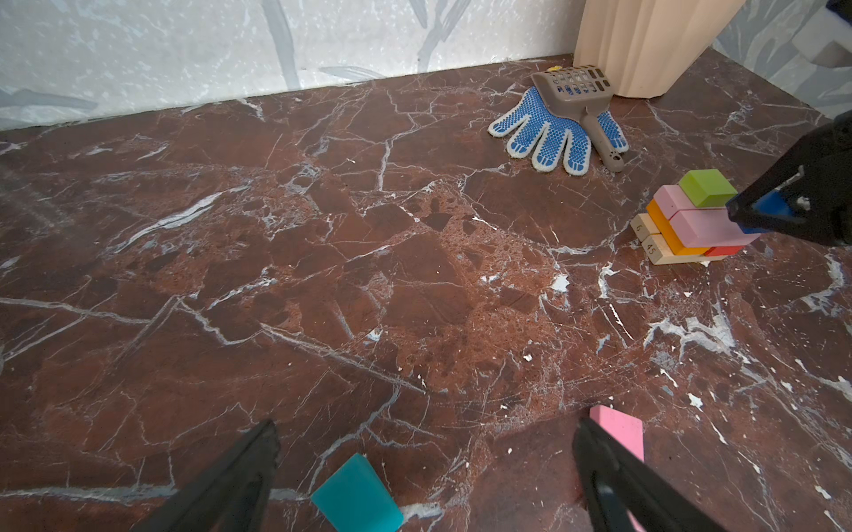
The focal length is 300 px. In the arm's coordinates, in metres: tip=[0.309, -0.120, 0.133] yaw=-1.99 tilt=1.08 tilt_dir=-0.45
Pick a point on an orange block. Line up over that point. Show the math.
Orange block: at (666, 231)
Going straight down, the gripper lands at: (413, 465)
Gap right in the image ≈ 0.239 m
Gap up in the image ≈ 0.173 m
Image right, in the arm's axes = (cos(yaw), sin(yaw)) = (cos(-1.99), sin(-1.99)) = (-0.407, -0.913)
Image up, in the arm's axes = (-sin(yaw), cos(yaw)) = (0.913, -0.407)
Move = gap right × image right + gap up × image up = 0.239 × (-0.407, -0.913) + 0.173 × (0.913, -0.407) = (0.061, -0.289) m
Goal = tip + move = (0.309, -0.120) + (0.061, -0.289) = (0.370, -0.409) m
Distance to move = √(0.061² + (-0.289)²) = 0.295 m
Lined up already (within 0.02 m)? 0.295 ≥ 0.02, so no
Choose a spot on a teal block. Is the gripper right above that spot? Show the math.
Teal block: at (355, 494)
Going straight down, the gripper lands at: (413, 465)
Gap right in the image ≈ -0.032 m
Gap up in the image ≈ -0.014 m
Image right, in the arm's axes = (cos(yaw), sin(yaw)) = (cos(-1.99), sin(-1.99)) = (-0.407, -0.913)
Image up, in the arm's axes = (-sin(yaw), cos(yaw)) = (0.913, -0.407)
Move = gap right × image right + gap up × image up = -0.032 × (-0.407, -0.913) + (-0.014) × (0.913, -0.407) = (0.000, 0.035) m
Goal = tip + move = (0.309, -0.120) + (0.000, 0.035) = (0.309, -0.085) m
Distance to move = √(0.000² + 0.035²) = 0.035 m
Lined up (within 0.02 m)? 0.035 ≥ 0.02, so no
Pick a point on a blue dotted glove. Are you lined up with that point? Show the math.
Blue dotted glove: at (550, 133)
Going straight down, the gripper lands at: (413, 465)
Gap right in the image ≈ 0.175 m
Gap up in the image ≈ 0.337 m
Image right, in the arm's axes = (cos(yaw), sin(yaw)) = (cos(-1.99), sin(-1.99)) = (-0.407, -0.913)
Image up, in the arm's axes = (-sin(yaw), cos(yaw)) = (0.913, -0.407)
Move = gap right × image right + gap up × image up = 0.175 × (-0.407, -0.913) + 0.337 × (0.913, -0.407) = (0.236, -0.297) m
Goal = tip + move = (0.309, -0.120) + (0.236, -0.297) = (0.545, -0.417) m
Distance to move = √(0.236² + (-0.297)²) = 0.379 m
Lined up (within 0.02 m)? 0.379 ≥ 0.02, so no
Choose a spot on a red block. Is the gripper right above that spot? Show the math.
Red block: at (723, 251)
Going straight down, the gripper lands at: (413, 465)
Gap right in the image ≈ 0.286 m
Gap up in the image ≈ 0.152 m
Image right, in the arm's axes = (cos(yaw), sin(yaw)) = (cos(-1.99), sin(-1.99)) = (-0.407, -0.913)
Image up, in the arm's axes = (-sin(yaw), cos(yaw)) = (0.913, -0.407)
Move = gap right × image right + gap up × image up = 0.286 × (-0.407, -0.913) + 0.152 × (0.913, -0.407) = (0.022, -0.323) m
Goal = tip + move = (0.309, -0.120) + (0.022, -0.323) = (0.331, -0.443) m
Distance to move = √(0.022² + (-0.323)²) = 0.324 m
Lined up (within 0.02 m)? 0.324 ≥ 0.02, so no
